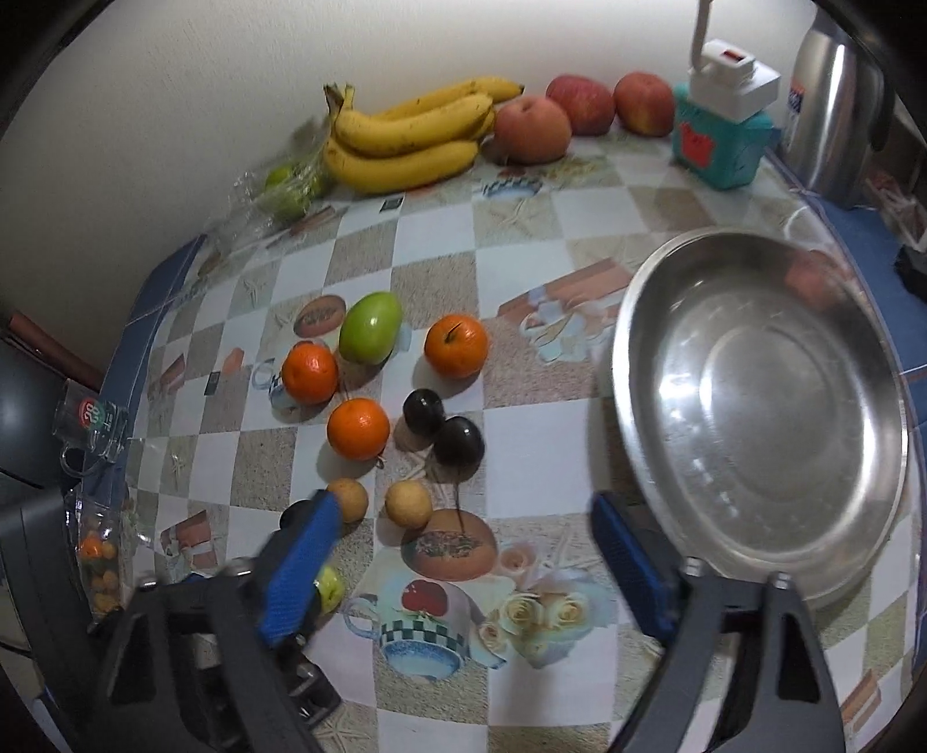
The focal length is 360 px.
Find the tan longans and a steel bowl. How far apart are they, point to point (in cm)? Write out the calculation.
Tan longans: pixel (409, 504), depth ~ 17.2 cm
Steel bowl: pixel (759, 417), depth ~ 15.5 cm
Gap across the image ~ 20.7 cm
Depth gap = 17.2 - 15.5 = 1.7 cm
Distance = sqrt(gap across the image**2 + depth gap**2) = sqrt(20.7**2 + 1.7**2) = 20.8 cm
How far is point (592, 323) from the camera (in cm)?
20.5
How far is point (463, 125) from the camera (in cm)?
25.8
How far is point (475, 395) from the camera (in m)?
0.208
